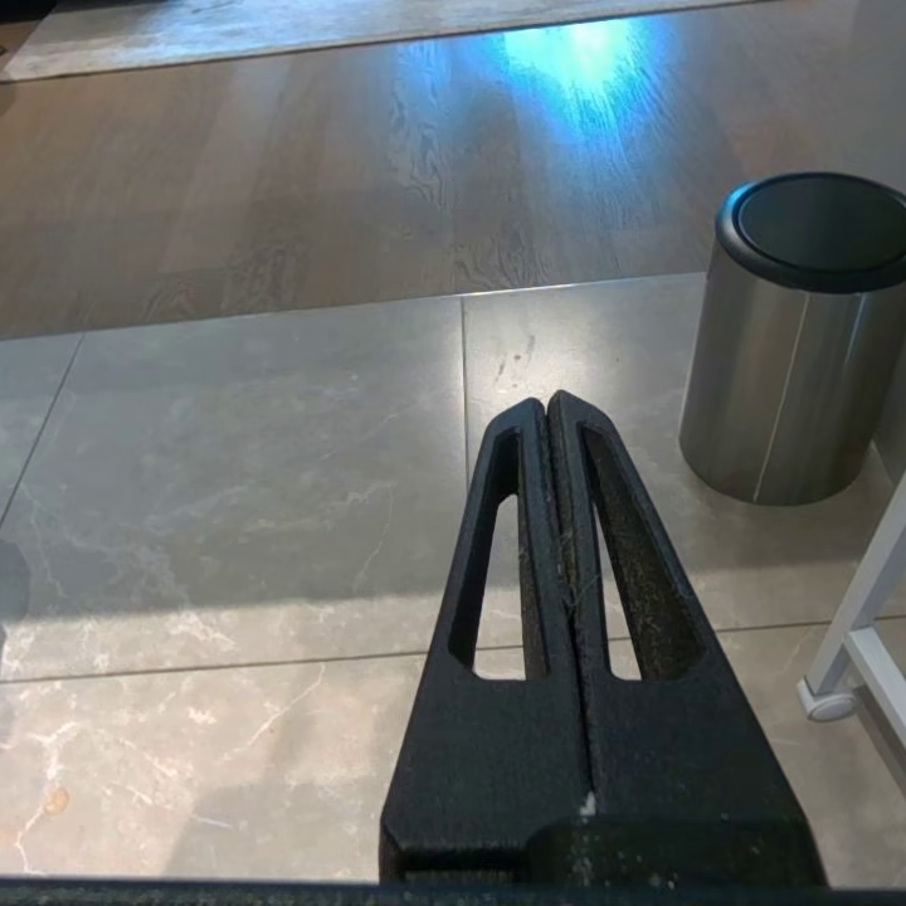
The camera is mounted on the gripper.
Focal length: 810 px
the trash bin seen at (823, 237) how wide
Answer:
19.6 centimetres
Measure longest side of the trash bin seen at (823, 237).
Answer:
35.6 centimetres
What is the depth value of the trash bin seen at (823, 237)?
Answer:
76.6 centimetres
